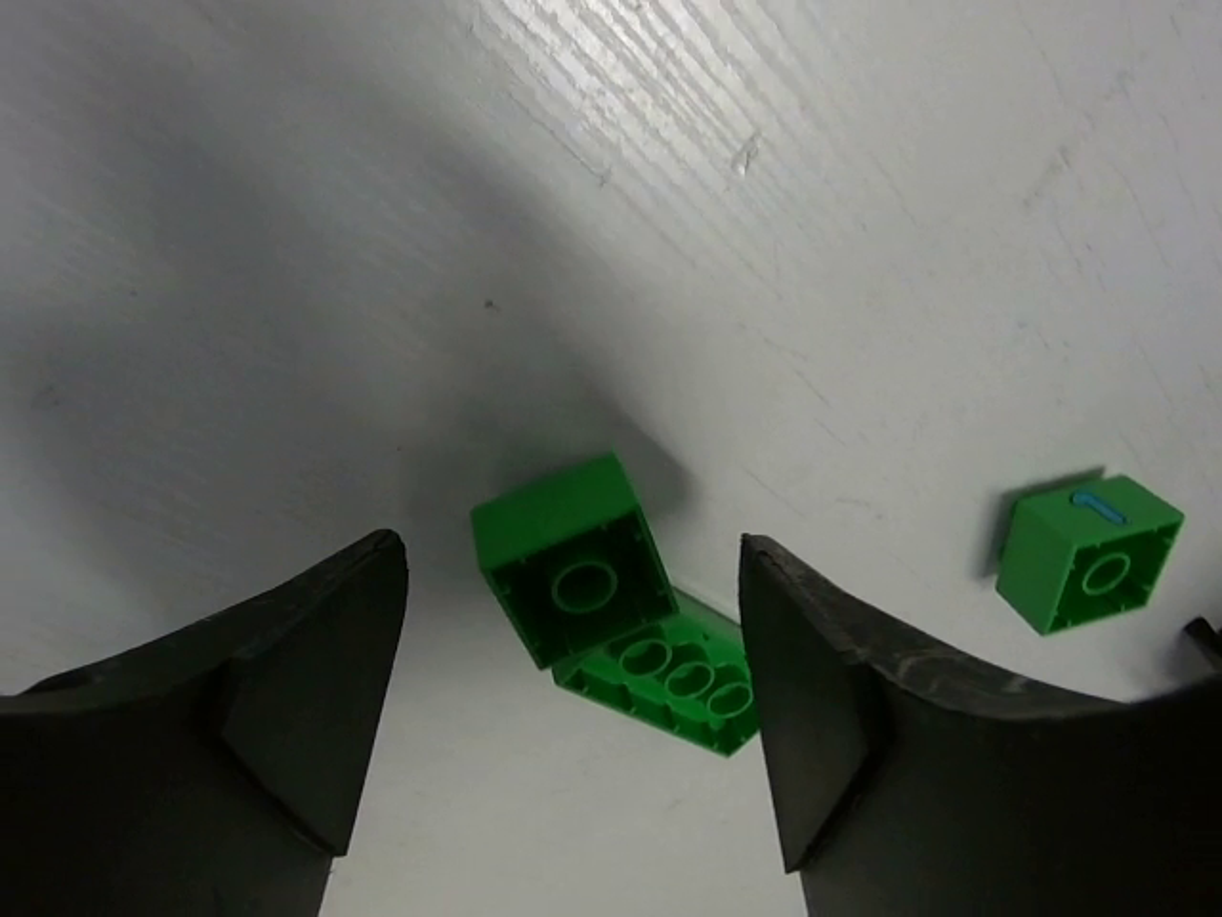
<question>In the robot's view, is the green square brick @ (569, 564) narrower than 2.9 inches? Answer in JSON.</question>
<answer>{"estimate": true}</answer>
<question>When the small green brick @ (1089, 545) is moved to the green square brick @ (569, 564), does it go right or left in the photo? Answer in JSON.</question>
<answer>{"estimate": "left"}</answer>
